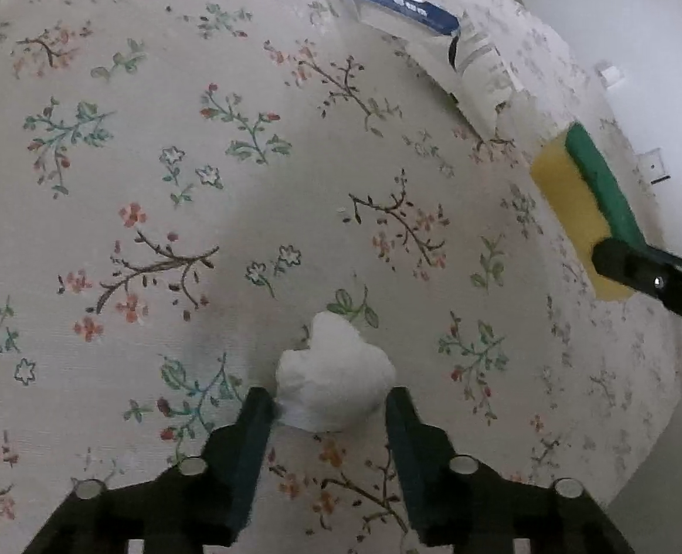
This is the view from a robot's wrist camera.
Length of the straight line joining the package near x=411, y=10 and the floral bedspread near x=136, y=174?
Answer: Measured in 3D, the distance from the package near x=411, y=10 to the floral bedspread near x=136, y=174 is 20.5 cm.
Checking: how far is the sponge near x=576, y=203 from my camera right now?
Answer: Measured from the camera, the sponge near x=576, y=203 is 13.9 cm away.
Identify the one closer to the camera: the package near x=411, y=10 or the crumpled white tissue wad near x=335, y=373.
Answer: In the comparison between the package near x=411, y=10 and the crumpled white tissue wad near x=335, y=373, the closer to the camera is the crumpled white tissue wad.
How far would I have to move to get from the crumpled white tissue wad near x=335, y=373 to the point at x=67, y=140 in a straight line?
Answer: The direct distance between the crumpled white tissue wad near x=335, y=373 and the point at x=67, y=140 works out to 13.9 cm.
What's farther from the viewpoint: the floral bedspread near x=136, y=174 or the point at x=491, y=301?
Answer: Measured from the camera, the farther of the floral bedspread near x=136, y=174 and the point at x=491, y=301 is the point at x=491, y=301.
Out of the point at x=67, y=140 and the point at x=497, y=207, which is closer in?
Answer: Of the point at x=67, y=140 and the point at x=497, y=207, the lower depth value goes to the point at x=67, y=140.
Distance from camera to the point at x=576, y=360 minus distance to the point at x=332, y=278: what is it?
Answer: With the point at x=332, y=278 set to zero depth, the point at x=576, y=360 sits at 5.8 cm.
